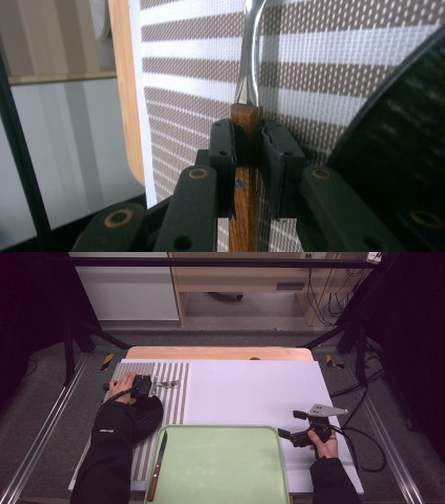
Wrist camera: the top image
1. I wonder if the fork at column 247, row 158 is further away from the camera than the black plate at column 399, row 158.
Yes.
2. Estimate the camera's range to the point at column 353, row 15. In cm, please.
I'd estimate 7.6 centimeters.
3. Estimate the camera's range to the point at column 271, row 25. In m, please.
Roughly 0.097 meters from the viewpoint.
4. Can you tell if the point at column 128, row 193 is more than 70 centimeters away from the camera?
Yes.
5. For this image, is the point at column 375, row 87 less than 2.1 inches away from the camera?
No.
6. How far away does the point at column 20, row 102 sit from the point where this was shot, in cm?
The camera is 91.5 centimeters from the point at column 20, row 102.
